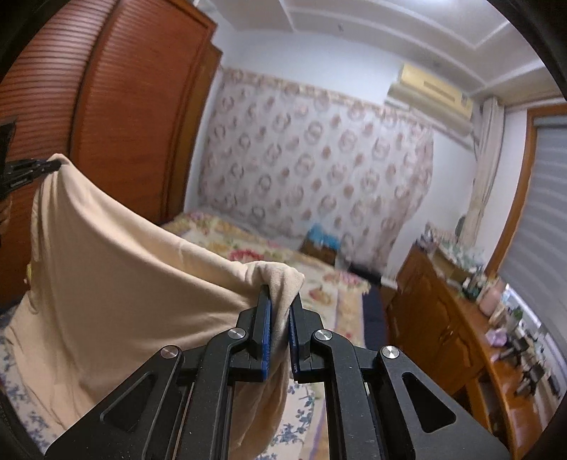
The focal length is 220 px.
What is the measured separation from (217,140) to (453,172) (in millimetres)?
2429

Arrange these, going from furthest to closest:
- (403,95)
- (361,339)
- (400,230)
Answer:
(400,230)
(403,95)
(361,339)

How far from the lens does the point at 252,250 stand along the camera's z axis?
1.379 m

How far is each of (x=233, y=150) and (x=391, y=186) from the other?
5.123ft

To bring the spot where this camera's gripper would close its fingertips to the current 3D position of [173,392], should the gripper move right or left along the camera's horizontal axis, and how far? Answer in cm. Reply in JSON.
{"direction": "left", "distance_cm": 3.1}

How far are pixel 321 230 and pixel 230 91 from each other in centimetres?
172.1

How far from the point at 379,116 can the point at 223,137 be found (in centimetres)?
154.8

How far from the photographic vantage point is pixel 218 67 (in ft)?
5.828

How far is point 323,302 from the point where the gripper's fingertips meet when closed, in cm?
104.1

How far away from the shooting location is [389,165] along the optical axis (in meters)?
1.719

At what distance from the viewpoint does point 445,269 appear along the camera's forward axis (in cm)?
122.4

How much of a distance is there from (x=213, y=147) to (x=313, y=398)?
2.288 m

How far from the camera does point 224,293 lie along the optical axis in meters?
0.116

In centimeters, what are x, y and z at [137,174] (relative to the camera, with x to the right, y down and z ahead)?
(-78.2, -33.9, 100.5)

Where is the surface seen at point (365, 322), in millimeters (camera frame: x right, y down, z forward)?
(459, 458, 1012)

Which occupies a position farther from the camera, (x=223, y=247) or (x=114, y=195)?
(x=223, y=247)

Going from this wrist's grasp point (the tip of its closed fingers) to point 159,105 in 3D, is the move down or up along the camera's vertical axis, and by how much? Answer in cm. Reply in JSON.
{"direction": "up", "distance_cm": 75.0}

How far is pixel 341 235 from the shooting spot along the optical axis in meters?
2.040

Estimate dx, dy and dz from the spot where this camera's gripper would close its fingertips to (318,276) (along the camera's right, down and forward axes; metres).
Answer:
(0.248, 0.220, 1.178)

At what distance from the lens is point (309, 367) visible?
0.204ft

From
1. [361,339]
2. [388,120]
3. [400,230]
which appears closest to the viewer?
[361,339]

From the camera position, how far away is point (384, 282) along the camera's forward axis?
1.941 metres

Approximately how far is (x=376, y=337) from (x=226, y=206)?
6.188ft

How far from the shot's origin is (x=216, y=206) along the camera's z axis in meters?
2.308

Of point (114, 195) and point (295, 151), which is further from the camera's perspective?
point (295, 151)

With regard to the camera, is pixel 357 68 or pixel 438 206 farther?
pixel 438 206

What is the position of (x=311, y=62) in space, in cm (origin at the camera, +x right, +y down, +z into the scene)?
(32.8, -165.7, 160.3)
